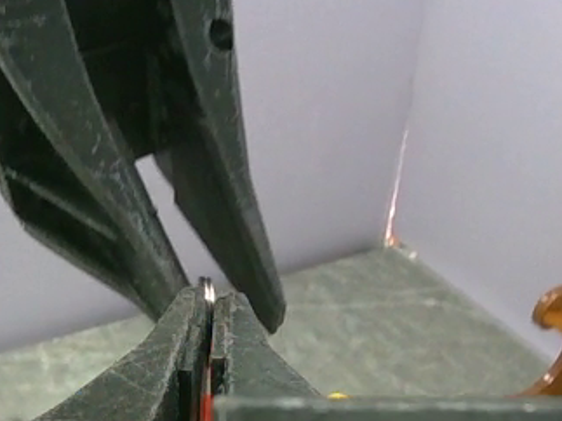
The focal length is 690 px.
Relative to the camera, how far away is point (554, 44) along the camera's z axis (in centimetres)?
76.0

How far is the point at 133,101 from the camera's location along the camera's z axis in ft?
0.665

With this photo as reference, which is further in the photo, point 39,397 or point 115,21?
point 39,397

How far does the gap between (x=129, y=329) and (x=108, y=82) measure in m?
0.655

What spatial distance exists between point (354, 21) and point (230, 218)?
718mm

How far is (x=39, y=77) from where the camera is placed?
0.510 feet

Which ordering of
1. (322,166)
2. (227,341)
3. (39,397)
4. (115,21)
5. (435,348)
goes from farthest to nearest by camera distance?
1. (322,166)
2. (435,348)
3. (39,397)
4. (115,21)
5. (227,341)

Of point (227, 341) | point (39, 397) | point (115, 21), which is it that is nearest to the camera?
point (227, 341)

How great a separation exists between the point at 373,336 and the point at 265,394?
2.530 feet

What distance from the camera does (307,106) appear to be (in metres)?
0.877

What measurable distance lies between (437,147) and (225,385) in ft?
2.918

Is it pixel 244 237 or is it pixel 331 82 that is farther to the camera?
pixel 331 82

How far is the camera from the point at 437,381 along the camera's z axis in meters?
0.778

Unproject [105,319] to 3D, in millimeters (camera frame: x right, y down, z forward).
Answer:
(-224, 139, 858)

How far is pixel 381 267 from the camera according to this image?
3.208 feet

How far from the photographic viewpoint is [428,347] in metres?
0.831

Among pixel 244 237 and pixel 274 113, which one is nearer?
pixel 244 237

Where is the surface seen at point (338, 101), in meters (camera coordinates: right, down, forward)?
(0.074, -0.141, 0.901)

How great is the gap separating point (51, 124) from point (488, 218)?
0.804 meters

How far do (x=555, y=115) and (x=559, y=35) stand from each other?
8.7 centimetres

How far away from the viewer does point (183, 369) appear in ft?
0.318

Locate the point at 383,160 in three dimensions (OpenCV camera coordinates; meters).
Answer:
(0.146, -0.071, 0.995)

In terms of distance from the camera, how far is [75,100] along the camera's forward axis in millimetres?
160
